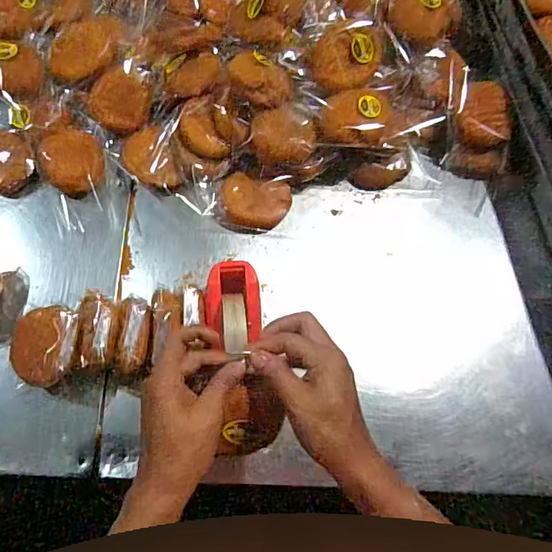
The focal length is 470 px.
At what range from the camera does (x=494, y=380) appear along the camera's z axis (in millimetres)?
668

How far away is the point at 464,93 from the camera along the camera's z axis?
72.3 centimetres

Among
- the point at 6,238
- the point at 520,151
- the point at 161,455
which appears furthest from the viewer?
the point at 520,151

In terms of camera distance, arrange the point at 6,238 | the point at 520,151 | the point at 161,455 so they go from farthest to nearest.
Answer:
1. the point at 520,151
2. the point at 6,238
3. the point at 161,455

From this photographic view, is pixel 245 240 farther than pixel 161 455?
Yes

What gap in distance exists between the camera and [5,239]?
0.661 meters

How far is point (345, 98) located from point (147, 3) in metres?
0.376

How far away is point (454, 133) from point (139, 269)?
0.522m

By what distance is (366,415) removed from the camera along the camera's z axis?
2.208ft

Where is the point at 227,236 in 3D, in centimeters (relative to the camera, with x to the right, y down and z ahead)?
(-7.4, -6.0, 69.7)

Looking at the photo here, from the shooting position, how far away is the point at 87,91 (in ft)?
2.262

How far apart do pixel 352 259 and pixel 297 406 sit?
361mm

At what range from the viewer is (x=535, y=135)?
2.331 feet

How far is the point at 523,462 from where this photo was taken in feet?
2.150

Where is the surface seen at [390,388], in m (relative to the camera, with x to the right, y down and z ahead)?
(0.152, 0.149, 0.676)

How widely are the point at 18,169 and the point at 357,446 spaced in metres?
0.616

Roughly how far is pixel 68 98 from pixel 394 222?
0.542 m

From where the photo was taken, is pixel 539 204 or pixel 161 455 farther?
pixel 539 204

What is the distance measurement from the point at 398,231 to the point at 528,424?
0.303 m

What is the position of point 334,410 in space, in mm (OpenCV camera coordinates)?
(45, 104, 392)

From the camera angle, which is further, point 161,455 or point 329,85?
point 329,85

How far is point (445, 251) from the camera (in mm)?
733

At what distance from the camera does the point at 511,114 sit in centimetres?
73.8
